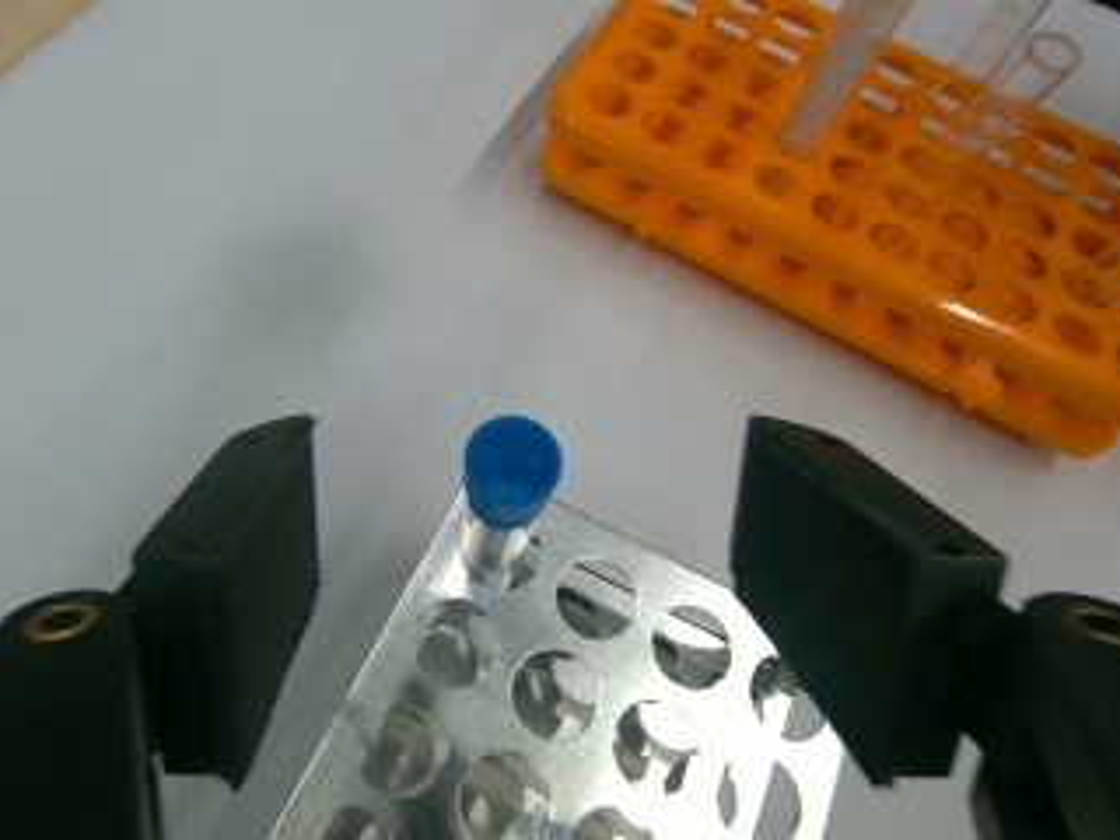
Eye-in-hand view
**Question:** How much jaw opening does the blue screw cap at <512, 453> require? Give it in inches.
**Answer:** 0.6 in

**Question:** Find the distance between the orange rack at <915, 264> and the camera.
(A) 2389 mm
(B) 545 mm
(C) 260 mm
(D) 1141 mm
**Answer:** C

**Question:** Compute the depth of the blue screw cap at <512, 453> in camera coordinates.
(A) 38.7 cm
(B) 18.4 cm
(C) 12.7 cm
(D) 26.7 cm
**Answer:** C

